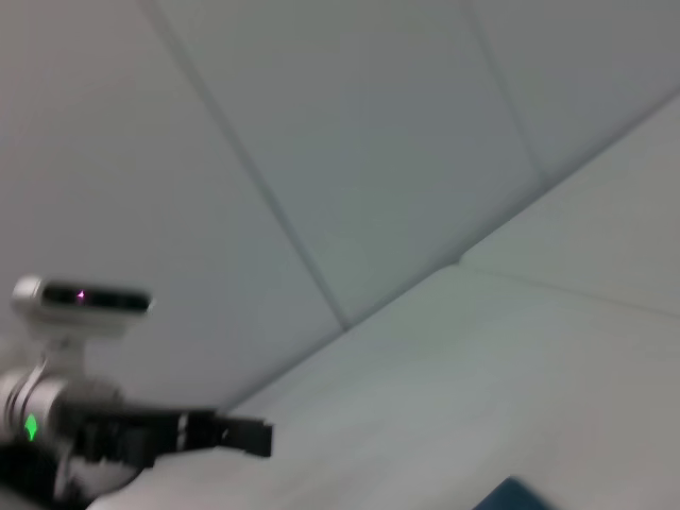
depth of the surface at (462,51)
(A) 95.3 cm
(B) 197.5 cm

(A) 95.3 cm

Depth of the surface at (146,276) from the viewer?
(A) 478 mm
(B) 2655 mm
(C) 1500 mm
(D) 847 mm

(D) 847 mm

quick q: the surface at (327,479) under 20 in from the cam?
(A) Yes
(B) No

(B) No

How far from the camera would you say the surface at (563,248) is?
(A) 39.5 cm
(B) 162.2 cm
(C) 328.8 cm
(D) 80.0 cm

(D) 80.0 cm

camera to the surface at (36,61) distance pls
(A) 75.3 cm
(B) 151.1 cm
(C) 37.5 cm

(A) 75.3 cm

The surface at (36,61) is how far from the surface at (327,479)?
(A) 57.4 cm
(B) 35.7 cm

(A) 57.4 cm

